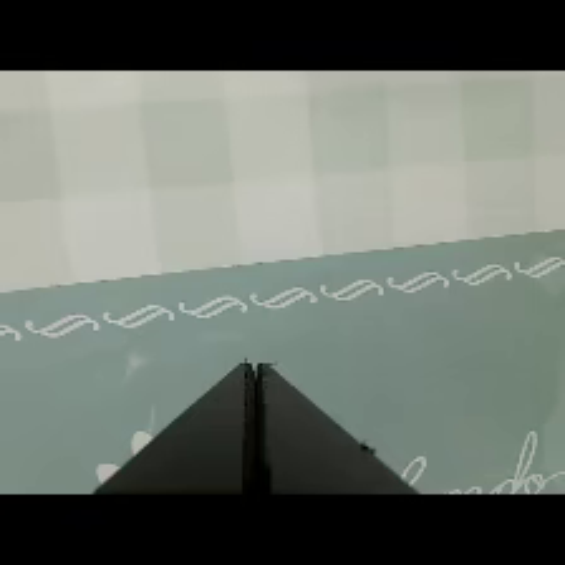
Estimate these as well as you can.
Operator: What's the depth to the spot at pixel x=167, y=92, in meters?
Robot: 0.279 m
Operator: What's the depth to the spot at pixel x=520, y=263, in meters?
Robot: 0.318 m
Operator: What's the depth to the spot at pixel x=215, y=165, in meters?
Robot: 0.285 m
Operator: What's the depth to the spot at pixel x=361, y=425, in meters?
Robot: 0.312 m
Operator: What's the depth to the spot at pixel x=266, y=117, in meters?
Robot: 0.287 m
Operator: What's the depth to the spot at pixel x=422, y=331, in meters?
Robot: 0.312 m
